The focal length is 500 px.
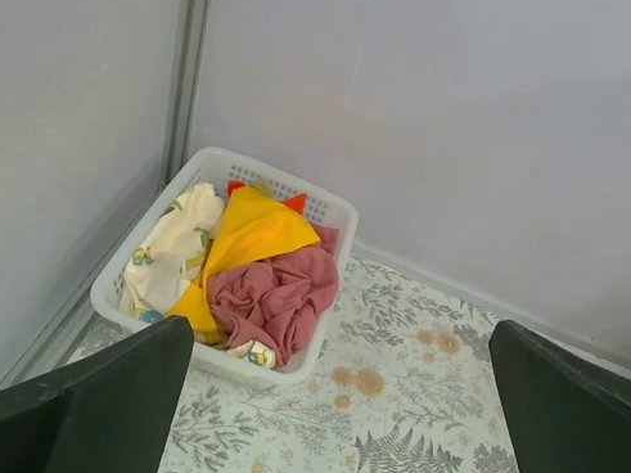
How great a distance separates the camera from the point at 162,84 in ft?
2.348

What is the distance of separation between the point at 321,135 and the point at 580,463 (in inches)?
28.27

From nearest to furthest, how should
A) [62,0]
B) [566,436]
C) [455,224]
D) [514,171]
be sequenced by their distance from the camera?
[566,436]
[62,0]
[514,171]
[455,224]

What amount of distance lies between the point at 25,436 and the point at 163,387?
0.056 m

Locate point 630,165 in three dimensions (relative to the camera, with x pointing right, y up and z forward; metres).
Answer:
(0.444, 0.101, 0.678)

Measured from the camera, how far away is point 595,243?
773 mm

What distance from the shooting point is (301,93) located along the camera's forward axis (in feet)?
2.433

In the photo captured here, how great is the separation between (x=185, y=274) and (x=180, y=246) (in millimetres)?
56

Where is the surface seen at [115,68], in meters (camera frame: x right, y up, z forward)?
(-0.219, 0.183, 0.570)

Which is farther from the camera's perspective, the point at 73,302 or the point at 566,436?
the point at 73,302

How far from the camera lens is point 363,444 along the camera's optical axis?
63.3 cm

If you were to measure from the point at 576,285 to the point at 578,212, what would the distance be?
0.528 feet

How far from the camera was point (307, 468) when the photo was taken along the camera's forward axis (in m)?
0.592

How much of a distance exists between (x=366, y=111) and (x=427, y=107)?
0.286ft

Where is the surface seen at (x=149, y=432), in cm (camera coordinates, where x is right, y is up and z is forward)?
(-4.0, -4.7, 12.0)

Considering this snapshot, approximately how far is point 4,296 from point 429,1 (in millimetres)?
587

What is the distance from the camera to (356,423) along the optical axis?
0.652 m

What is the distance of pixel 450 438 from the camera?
2.210 feet

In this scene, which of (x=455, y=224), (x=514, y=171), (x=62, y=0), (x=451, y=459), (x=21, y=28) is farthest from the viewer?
(x=455, y=224)

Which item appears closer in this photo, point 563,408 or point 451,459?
point 563,408

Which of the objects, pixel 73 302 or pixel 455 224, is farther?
pixel 455 224

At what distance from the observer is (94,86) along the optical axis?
0.543 meters

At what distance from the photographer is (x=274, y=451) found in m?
0.595
